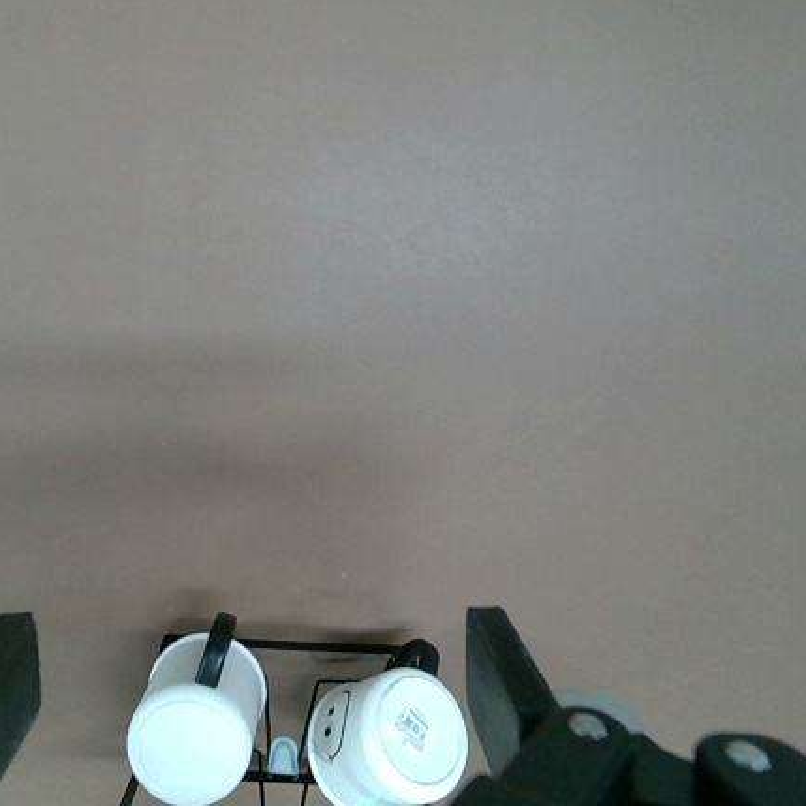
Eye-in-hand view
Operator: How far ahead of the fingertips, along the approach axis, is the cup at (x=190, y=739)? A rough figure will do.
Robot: 30 cm
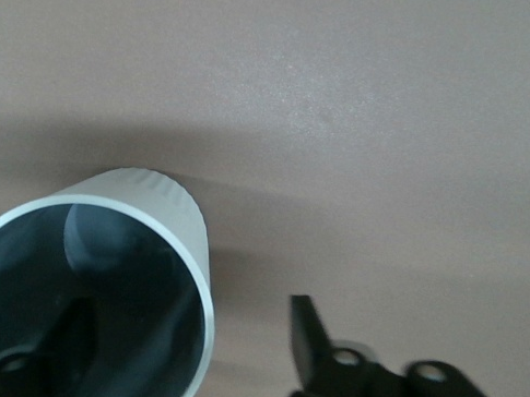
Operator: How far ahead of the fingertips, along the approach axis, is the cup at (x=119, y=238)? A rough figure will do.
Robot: 6 cm
